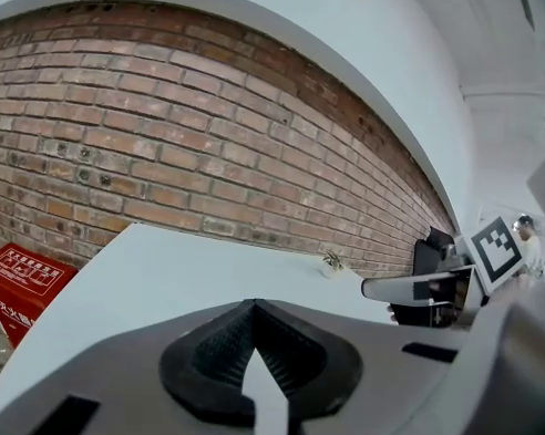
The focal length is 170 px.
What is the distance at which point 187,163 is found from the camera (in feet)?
1.362

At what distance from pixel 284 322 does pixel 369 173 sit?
0.831 metres

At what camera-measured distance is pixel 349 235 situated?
0.767 metres

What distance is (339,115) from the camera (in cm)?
58.3

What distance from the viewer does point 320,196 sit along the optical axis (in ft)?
2.084

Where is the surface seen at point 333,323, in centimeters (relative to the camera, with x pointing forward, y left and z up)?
(7.4, -3.1, -5.2)

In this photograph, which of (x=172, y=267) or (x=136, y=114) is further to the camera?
(x=136, y=114)

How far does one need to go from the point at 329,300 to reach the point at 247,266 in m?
0.222

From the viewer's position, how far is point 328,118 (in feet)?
1.858

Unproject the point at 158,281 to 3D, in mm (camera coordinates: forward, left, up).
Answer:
(235, 190, -112)

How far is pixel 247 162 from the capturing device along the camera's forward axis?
0.488 m

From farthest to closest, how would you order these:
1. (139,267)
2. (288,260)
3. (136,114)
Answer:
(288,260) → (136,114) → (139,267)

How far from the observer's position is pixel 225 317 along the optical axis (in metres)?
0.083

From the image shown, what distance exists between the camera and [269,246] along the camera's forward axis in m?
0.597

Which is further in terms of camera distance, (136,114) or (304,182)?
(304,182)

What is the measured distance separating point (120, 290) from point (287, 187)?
522 millimetres

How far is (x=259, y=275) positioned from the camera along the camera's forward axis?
39.6 centimetres

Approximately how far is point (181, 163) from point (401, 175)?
111.6 cm

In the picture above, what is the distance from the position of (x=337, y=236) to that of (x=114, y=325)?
2.523ft

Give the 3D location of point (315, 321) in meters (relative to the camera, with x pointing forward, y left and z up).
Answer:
(0.077, -0.023, -0.053)

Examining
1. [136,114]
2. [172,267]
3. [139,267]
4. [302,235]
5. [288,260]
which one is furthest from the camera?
[302,235]

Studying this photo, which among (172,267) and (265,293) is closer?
(172,267)

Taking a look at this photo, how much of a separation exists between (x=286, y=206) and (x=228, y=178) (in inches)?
8.71
